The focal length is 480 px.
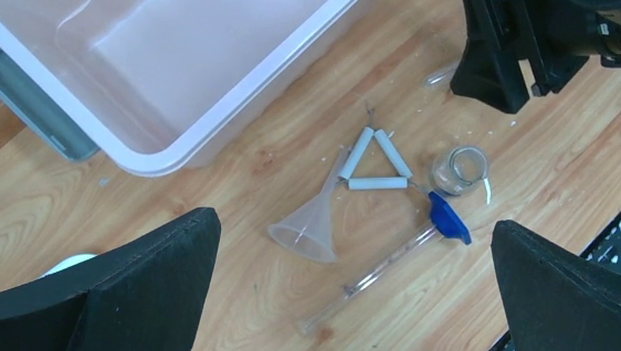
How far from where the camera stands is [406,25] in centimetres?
48.0

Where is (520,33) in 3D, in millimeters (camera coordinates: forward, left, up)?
(299, -138, 93)

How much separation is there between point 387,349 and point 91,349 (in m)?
0.387

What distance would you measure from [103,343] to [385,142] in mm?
385

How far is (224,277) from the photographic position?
44.5 centimetres

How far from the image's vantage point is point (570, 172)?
45.5 cm

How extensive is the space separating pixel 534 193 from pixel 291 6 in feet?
1.005

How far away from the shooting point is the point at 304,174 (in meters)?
0.458

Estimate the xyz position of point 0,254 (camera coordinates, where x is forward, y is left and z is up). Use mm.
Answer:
(450, 274, -70)

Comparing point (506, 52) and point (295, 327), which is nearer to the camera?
point (506, 52)

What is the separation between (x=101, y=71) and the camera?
0.465m

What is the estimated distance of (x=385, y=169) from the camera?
0.457 metres

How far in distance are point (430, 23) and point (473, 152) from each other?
0.546 ft

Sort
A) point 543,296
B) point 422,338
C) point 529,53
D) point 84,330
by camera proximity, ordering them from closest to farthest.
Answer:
point 84,330, point 543,296, point 529,53, point 422,338

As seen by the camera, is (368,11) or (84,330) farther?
(368,11)

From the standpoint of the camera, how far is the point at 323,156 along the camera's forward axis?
461 millimetres

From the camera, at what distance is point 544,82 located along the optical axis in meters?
0.310

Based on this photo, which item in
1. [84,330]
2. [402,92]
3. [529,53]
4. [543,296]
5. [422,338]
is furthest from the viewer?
[402,92]

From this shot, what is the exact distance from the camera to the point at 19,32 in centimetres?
34.8

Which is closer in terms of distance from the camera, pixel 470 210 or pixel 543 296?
pixel 543 296

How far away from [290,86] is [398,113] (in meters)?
0.110

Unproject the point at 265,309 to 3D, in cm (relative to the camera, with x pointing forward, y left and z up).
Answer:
(44.0, 3.9, -12.1)

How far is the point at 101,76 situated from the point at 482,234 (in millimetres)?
390
